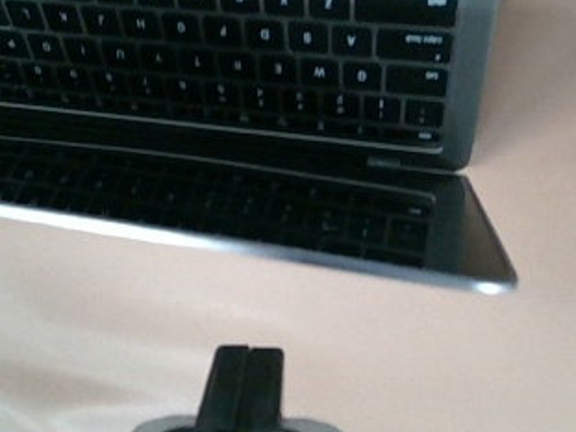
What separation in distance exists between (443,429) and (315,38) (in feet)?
1.21

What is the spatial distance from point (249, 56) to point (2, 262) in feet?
0.92

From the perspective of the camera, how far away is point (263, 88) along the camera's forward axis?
32.5cm

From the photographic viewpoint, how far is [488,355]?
1.544 feet

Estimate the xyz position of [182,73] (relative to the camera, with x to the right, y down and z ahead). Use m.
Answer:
(-0.049, -0.066, 0.328)

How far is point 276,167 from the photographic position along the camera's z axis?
363 mm

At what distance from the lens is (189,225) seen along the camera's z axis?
0.31m

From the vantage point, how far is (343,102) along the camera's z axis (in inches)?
12.68

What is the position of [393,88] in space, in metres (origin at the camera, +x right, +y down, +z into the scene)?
(0.046, -0.056, 0.311)

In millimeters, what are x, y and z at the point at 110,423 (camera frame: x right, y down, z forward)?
(-161, 186, 676)

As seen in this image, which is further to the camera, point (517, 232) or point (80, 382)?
point (80, 382)

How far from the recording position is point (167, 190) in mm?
337

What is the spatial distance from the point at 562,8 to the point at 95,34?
20.1 centimetres

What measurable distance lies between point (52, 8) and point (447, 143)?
189 millimetres

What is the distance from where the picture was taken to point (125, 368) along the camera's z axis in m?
0.59

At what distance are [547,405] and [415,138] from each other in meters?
0.27

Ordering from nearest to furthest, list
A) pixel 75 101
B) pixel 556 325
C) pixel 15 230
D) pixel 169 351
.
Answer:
1. pixel 75 101
2. pixel 556 325
3. pixel 15 230
4. pixel 169 351

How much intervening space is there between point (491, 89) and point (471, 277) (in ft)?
0.28

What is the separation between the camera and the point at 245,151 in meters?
0.36

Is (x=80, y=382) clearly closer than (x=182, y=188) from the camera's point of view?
No

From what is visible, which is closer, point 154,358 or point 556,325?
point 556,325

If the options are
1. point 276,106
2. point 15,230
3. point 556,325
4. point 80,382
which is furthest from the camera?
point 80,382

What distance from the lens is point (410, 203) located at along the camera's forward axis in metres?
0.33
